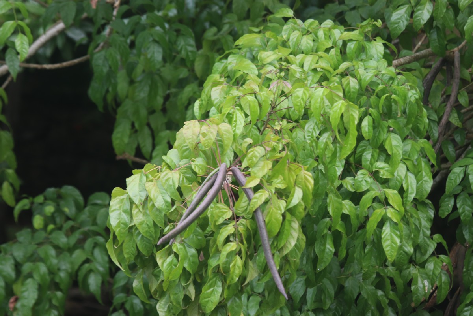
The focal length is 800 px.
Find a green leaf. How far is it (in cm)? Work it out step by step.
Location: (120, 215)
Endpoints: (120, 195), (120, 242)
Size in the image = 242 - 195 = 47 px
Real size ≈ 9.8 cm
Distance = focal length · real size / size in the image = 800 · 9.8 / 47 = 166.8 cm
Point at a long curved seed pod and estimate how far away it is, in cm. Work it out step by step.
Location: (261, 232)
Endpoints: (234, 166), (285, 298)
Size in the image = √((285 - 234)² + (298 - 166)²) = 142 px
Real size ≈ 28.2 cm
Distance = focal length · real size / size in the image = 800 · 28.2 / 142 = 158.9 cm
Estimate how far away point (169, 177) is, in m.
1.645
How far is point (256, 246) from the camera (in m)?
1.694
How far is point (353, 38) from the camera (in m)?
2.125
